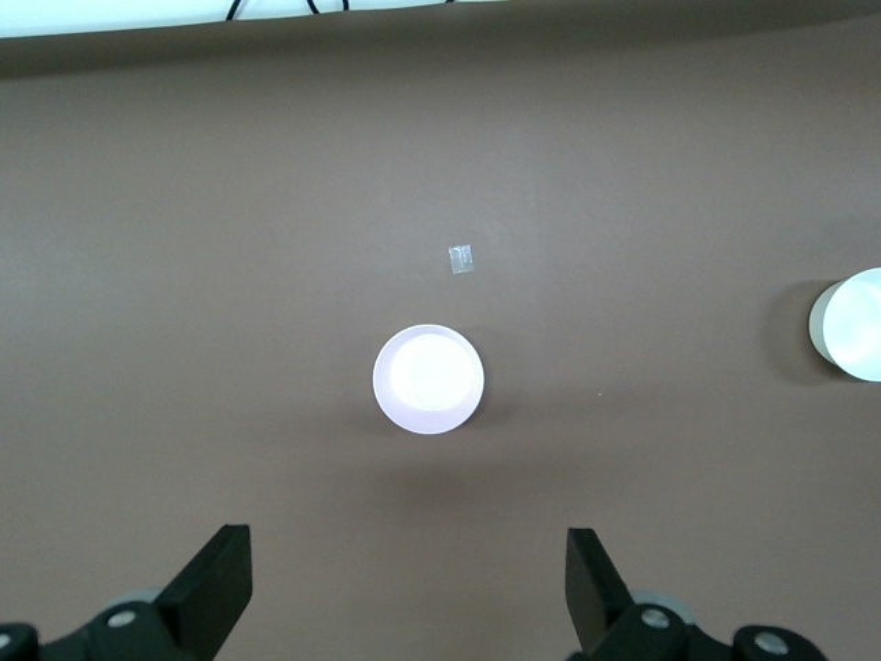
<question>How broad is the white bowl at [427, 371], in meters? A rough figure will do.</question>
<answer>about 0.12 m</answer>
